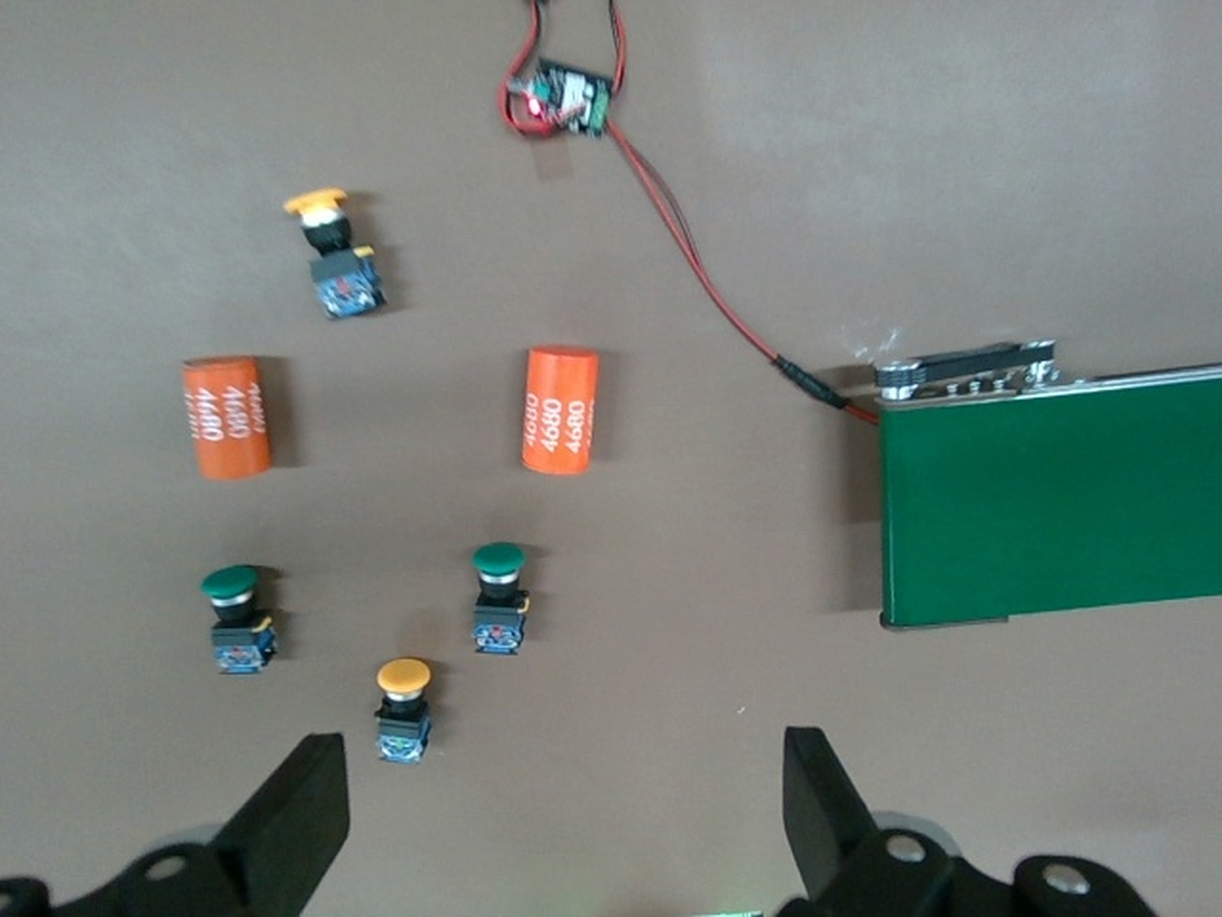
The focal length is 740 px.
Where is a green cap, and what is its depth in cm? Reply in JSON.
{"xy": [499, 558], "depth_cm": 53.9}
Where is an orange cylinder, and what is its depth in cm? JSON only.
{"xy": [222, 392], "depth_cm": 49.1}
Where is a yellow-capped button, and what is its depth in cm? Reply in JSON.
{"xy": [405, 677], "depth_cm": 56.8}
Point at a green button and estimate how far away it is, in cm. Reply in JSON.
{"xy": [226, 583], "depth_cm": 54.8}
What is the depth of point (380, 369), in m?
0.526
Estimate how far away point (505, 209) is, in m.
0.493
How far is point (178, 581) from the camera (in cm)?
57.5
